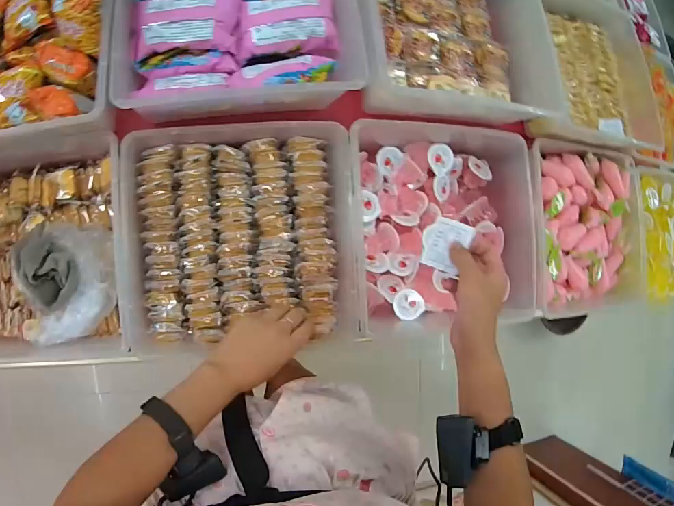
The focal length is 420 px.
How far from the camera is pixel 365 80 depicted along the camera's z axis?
1.556 feet

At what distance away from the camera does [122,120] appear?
1.664ft

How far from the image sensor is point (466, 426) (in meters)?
0.35

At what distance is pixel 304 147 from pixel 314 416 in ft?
1.15

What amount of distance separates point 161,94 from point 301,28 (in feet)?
0.64

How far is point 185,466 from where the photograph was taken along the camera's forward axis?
35.3 cm

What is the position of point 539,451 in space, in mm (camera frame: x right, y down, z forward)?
(828, 762, 1401)

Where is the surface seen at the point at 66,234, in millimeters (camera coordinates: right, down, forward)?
(-359, -32, 479)

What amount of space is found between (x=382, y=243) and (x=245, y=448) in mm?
366

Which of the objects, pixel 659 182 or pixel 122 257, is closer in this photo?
pixel 122 257

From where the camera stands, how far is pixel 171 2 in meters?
0.44

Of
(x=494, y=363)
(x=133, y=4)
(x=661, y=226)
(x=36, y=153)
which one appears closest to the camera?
(x=494, y=363)

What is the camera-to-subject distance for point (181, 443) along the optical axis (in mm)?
354

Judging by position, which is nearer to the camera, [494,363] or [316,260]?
[494,363]

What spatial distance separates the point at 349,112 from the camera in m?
0.60

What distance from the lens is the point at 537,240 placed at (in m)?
0.62

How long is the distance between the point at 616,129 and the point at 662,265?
0.32 m

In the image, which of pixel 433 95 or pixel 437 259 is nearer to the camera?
pixel 437 259

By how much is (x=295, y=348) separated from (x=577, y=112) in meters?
0.63

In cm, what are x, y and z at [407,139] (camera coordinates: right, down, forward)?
(11.1, -17.7, 63.5)

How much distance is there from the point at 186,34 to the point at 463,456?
555 millimetres

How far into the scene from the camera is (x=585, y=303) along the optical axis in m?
0.71

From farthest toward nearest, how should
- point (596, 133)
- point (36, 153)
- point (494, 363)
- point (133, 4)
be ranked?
1. point (596, 133)
2. point (36, 153)
3. point (133, 4)
4. point (494, 363)
